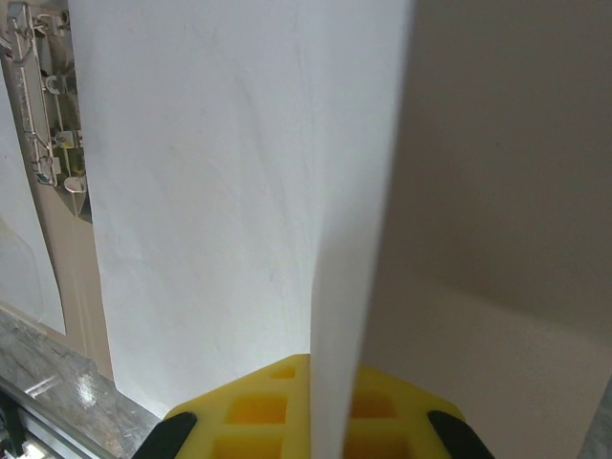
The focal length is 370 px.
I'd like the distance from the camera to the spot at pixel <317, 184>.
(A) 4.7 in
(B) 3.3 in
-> A
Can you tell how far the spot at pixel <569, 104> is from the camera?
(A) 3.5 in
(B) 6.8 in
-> A
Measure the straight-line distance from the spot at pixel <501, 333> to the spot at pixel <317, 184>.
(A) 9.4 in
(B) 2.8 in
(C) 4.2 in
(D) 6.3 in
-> B
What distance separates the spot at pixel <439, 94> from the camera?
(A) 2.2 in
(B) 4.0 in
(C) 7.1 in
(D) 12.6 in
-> B
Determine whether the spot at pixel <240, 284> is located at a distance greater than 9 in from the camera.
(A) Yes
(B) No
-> B
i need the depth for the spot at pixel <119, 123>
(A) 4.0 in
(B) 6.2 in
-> B
